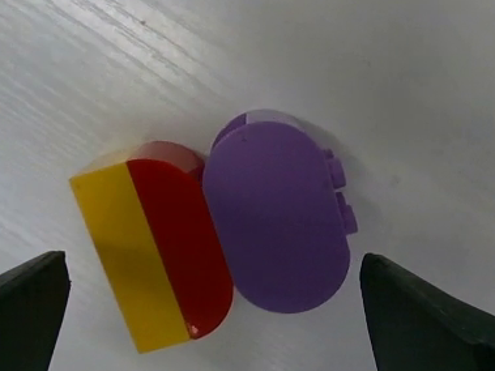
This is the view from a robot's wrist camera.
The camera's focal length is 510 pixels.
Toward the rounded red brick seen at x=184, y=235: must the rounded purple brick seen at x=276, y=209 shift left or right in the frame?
left
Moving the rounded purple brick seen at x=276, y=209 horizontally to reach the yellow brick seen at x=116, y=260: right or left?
left
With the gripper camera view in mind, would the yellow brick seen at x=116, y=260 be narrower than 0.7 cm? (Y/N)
N.
